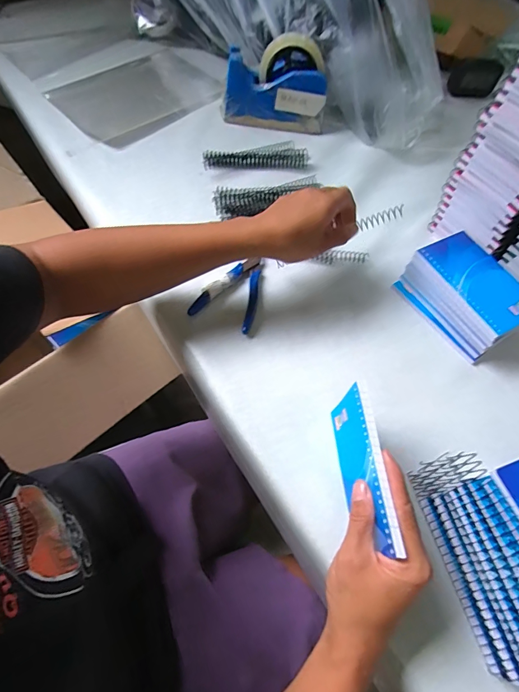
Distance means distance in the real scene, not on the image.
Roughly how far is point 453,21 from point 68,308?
849mm

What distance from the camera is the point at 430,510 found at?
332mm

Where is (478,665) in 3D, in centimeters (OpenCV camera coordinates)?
(17.0, 24.8, 28.8)

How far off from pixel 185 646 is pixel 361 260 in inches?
17.94

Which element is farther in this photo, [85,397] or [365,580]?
[85,397]

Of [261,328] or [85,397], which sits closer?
[261,328]

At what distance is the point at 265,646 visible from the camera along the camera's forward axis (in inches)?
15.07

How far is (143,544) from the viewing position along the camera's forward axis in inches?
14.29

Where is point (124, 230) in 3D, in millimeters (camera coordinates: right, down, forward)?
(-125, -106, 343)

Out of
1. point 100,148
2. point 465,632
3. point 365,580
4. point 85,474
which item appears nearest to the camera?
point 365,580

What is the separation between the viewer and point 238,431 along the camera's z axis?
0.361 meters

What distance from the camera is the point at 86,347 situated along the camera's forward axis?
0.541 meters

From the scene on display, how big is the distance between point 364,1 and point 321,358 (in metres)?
0.464

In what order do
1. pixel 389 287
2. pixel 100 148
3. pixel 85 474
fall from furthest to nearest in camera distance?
pixel 100 148 > pixel 389 287 > pixel 85 474

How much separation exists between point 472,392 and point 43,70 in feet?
2.573

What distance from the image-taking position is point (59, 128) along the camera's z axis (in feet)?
1.790

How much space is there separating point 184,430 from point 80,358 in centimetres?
18.5

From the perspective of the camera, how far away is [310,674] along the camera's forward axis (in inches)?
10.13

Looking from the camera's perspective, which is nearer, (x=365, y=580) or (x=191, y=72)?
(x=365, y=580)

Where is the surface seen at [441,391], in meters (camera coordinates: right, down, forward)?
(0.199, 0.050, 0.405)

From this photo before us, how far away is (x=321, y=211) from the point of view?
1.200ft

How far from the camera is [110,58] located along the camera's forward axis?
24.76 inches

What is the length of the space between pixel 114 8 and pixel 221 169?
45.0cm
